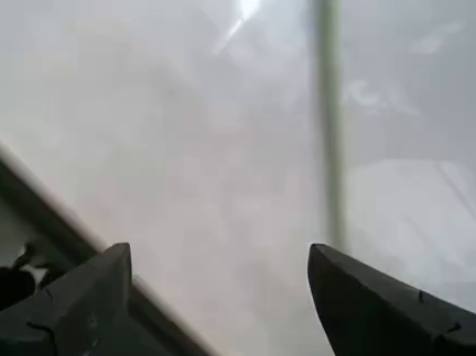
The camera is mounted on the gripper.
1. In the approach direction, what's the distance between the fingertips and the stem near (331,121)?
roughly 69 millimeters
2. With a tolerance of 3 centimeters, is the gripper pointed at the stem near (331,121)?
nope
